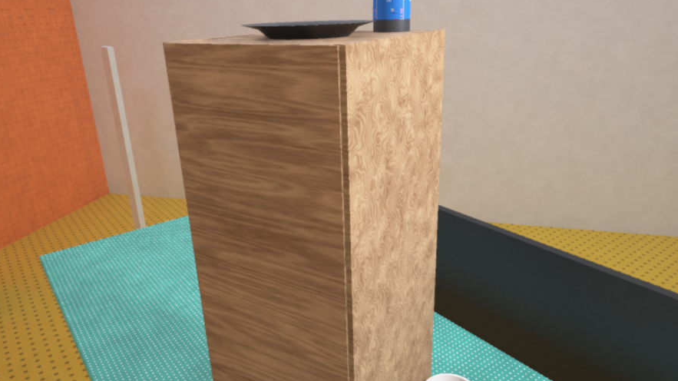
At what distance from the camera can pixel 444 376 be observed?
0.785m

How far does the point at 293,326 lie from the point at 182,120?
269mm

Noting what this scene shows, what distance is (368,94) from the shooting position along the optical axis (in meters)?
0.481

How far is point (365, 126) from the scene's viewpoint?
48.6 cm

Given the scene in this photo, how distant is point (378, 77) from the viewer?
495 mm

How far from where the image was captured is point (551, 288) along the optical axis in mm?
954

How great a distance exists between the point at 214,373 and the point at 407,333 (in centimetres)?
27.4

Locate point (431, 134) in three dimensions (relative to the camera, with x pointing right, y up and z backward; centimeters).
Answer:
(12.1, 7.4, -64.9)

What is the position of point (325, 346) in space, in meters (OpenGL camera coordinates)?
(-0.015, -0.175, -0.559)

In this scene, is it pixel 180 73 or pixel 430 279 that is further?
pixel 430 279

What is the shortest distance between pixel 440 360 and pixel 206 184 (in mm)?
626

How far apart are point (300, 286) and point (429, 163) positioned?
0.242 metres

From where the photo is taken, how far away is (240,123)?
0.519m

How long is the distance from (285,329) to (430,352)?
1.028 feet

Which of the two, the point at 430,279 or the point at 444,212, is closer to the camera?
the point at 430,279

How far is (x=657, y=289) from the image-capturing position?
2.640ft

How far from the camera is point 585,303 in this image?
904 mm

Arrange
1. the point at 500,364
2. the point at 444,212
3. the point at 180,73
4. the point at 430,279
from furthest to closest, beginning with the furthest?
the point at 444,212
the point at 500,364
the point at 430,279
the point at 180,73

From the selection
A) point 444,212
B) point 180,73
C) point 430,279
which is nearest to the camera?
point 180,73

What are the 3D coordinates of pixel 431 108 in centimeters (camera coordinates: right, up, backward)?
(11.7, 10.4, -63.2)

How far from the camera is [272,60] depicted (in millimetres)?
473

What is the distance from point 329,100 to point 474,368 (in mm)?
701
